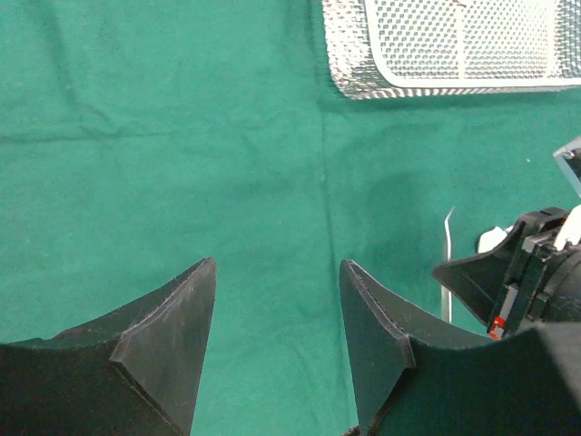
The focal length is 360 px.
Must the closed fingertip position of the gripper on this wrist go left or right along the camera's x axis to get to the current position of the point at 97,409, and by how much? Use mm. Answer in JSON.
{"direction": "left", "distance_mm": 28}

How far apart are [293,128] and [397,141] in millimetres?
109

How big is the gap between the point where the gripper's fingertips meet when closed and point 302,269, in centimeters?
16.2

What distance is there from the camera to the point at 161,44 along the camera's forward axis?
0.245m

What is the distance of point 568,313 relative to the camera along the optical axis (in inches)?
9.08

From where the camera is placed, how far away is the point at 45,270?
0.749 feet

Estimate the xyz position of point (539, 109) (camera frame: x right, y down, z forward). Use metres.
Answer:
(0.301, -0.138, 0.429)

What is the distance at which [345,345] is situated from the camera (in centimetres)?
33.7

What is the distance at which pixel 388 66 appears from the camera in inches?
12.85

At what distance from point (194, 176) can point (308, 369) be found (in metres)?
0.197

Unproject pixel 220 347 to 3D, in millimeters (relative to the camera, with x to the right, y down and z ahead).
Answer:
(-59, 100, 284)

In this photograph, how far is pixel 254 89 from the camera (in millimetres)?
276

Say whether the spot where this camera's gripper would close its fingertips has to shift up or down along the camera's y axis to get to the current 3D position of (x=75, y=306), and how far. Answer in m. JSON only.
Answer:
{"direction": "down", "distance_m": 0.038}

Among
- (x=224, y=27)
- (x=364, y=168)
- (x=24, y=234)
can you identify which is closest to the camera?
(x=24, y=234)

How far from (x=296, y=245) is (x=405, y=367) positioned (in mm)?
243

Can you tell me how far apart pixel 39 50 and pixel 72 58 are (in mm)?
17

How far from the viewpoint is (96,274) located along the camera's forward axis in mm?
241

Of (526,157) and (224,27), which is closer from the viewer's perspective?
(224,27)

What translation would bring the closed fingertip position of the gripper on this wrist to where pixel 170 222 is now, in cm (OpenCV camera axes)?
(-8.3, -1.8, 10.9)

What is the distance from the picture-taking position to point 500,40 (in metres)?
0.387

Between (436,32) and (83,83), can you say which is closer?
(83,83)

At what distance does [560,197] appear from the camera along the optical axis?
0.463 meters

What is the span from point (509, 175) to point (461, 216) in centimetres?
9.0

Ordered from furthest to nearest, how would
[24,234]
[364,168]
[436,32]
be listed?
1. [436,32]
2. [364,168]
3. [24,234]

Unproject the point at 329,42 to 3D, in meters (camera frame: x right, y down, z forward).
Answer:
(0.030, -0.148, 0.290)

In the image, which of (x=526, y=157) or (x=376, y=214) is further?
(x=526, y=157)

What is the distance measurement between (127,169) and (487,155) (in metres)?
0.368
